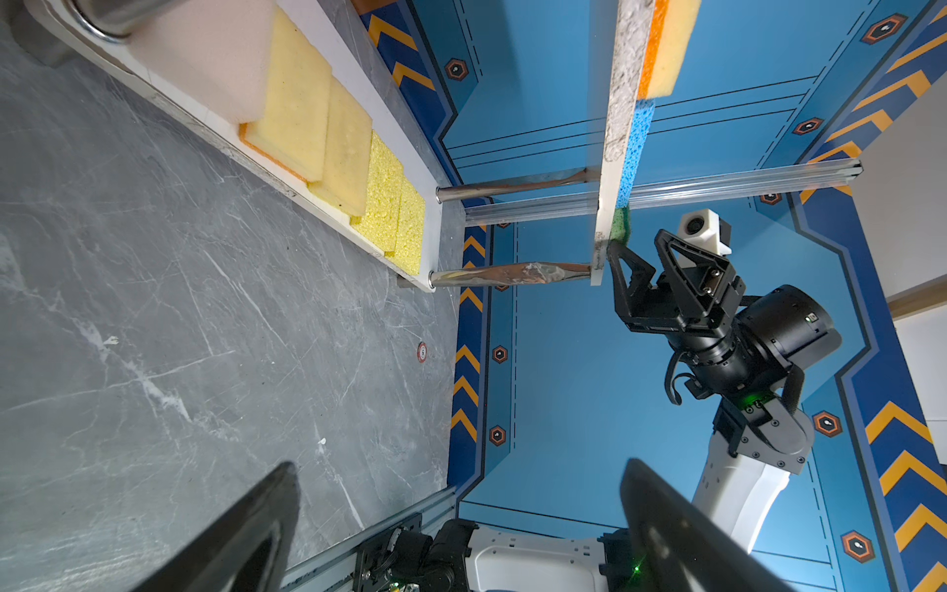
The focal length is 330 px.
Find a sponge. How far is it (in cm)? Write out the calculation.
Pixel: (376, 225)
Endpoints: (372, 242), (383, 142)
Apparent size = sqrt((383 - 372)**2 + (242 - 142)**2) = 101 px
Physical size ~ 12.4 cm
Distance = focal length * physical size / apparent size = 330 * 12.4 / 101 = 40.5 cm
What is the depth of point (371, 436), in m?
0.52
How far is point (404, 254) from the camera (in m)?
0.47
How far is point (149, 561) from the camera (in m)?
0.25
